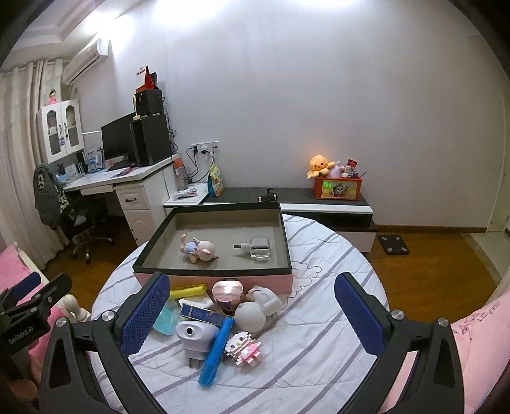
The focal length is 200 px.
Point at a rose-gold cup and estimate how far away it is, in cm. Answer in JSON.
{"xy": [227, 292], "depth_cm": 26.3}
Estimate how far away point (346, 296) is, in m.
0.089
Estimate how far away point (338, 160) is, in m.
1.340
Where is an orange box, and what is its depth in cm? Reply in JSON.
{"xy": [333, 189], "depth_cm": 123.7}
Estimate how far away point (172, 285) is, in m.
0.305
